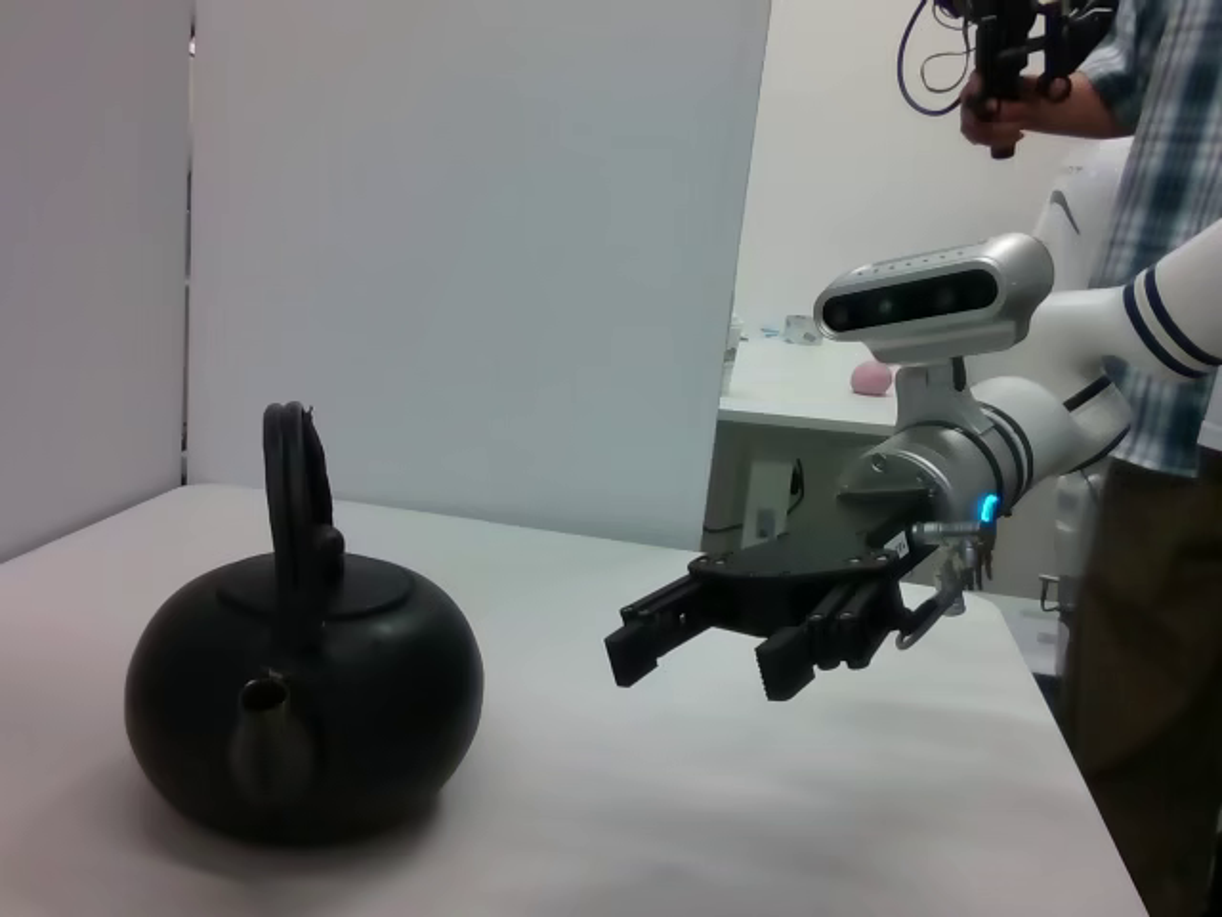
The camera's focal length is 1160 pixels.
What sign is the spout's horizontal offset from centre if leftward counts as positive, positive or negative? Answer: positive
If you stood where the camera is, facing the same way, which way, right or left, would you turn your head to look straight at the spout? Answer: left
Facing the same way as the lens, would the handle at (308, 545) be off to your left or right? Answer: left
